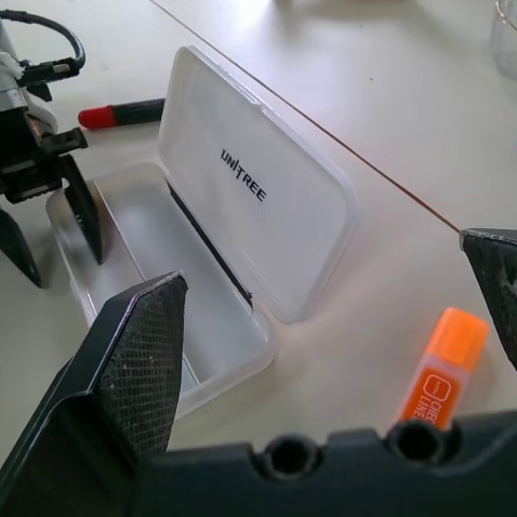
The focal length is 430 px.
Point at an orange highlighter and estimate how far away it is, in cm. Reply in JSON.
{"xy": [446, 370], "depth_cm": 23.0}
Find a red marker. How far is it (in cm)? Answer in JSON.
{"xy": [141, 111], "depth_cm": 38.1}
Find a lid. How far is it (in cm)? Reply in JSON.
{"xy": [275, 208], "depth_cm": 22.7}
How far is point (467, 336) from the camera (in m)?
0.244
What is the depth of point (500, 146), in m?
0.394
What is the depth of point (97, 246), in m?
0.283
